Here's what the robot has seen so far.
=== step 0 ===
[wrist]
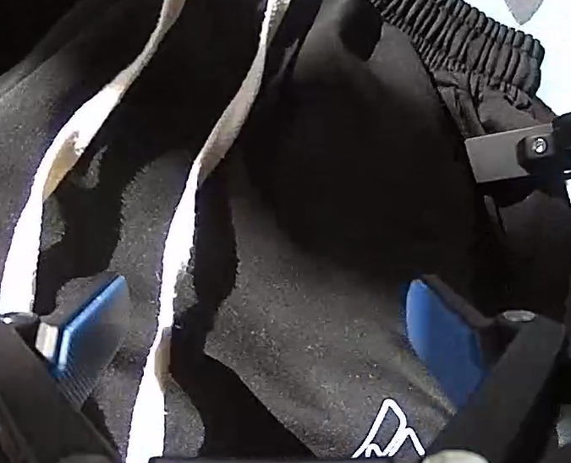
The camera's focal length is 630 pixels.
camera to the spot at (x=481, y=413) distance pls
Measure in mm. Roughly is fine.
76mm, roughly.
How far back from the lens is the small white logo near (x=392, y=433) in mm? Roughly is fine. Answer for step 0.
Looks like 199mm.
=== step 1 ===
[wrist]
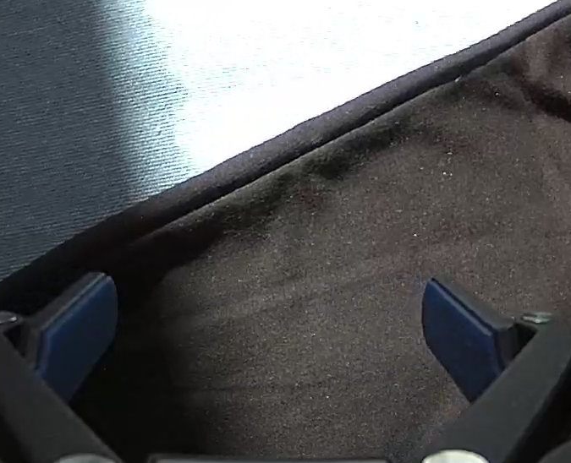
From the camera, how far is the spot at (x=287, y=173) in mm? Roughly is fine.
I'd say 231mm.
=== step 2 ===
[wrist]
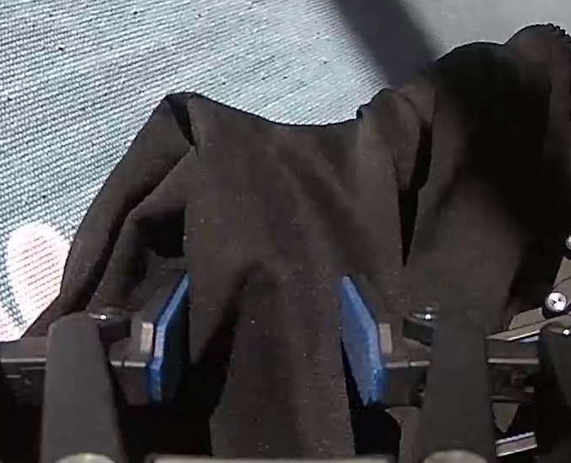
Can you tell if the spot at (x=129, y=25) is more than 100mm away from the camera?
yes
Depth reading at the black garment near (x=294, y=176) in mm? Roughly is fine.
The depth is 182mm.
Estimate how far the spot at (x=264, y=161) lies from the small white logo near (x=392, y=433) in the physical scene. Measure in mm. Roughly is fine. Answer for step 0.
~101mm
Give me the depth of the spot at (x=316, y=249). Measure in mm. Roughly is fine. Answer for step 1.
Estimated at 233mm.
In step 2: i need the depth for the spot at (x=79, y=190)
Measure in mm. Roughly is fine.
Close to 153mm.
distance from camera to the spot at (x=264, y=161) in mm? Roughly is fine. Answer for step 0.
Somewhere near 212mm.
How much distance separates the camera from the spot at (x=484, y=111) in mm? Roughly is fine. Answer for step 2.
The camera is 254mm from the spot at (x=484, y=111).
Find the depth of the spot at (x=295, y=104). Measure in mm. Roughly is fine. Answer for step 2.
That's 215mm.
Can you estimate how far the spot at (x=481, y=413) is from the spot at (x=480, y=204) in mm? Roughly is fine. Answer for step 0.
About 165mm apart.
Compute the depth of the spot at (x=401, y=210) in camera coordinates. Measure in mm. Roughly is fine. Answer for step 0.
219mm.
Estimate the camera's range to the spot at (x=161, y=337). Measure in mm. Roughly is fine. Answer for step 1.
Looks like 220mm.
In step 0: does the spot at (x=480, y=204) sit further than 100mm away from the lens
yes
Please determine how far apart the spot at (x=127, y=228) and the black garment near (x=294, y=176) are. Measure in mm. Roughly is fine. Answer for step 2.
I'd say 54mm.
